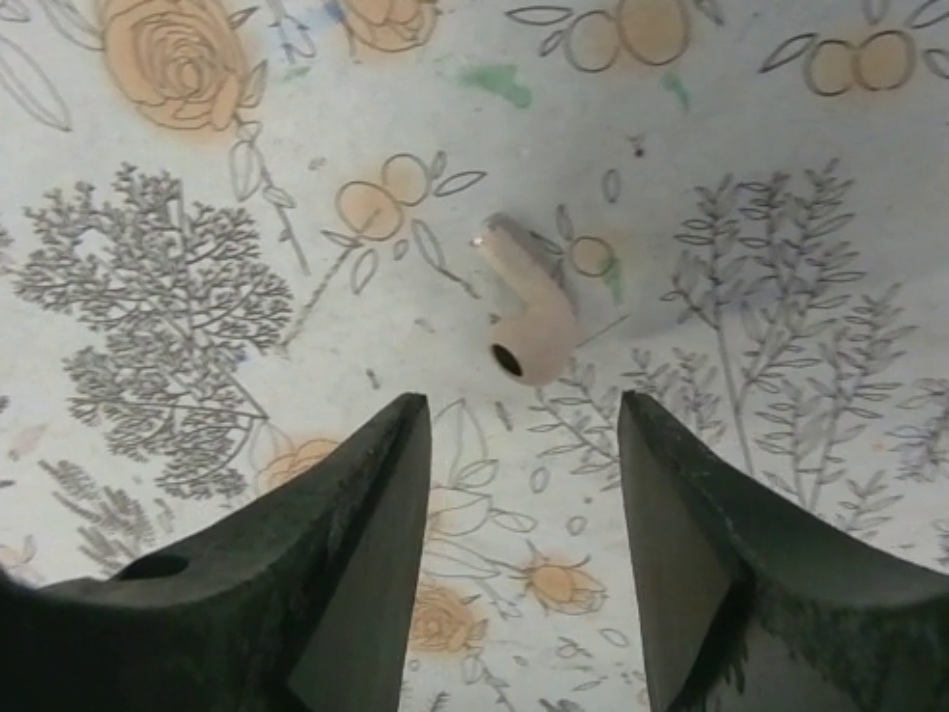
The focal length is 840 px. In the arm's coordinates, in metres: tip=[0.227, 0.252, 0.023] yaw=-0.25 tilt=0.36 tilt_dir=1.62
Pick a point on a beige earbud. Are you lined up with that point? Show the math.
Beige earbud: at (535, 338)
Going straight down, the gripper lands at: (534, 344)
Error right in the image ≈ 0.001 m
Error up in the image ≈ 0.001 m
Image right, in the arm's axes = (cos(yaw), sin(yaw)) = (cos(-0.25), sin(-0.25)) = (0.969, -0.247)
Image up, in the arm's axes = (-sin(yaw), cos(yaw)) = (0.247, 0.969)
Move = error right · image right + error up · image up = 0.001 · (0.969, -0.247) + 0.001 · (0.247, 0.969) = (0.001, 0.001) m
Goal = tip + move = (0.227, 0.252) + (0.001, 0.001) = (0.228, 0.253) m
Distance to move = √(0.001² + 0.001²) = 0.001 m
Lined up (within 0.02 m)? 0.001 < 0.02, so yes
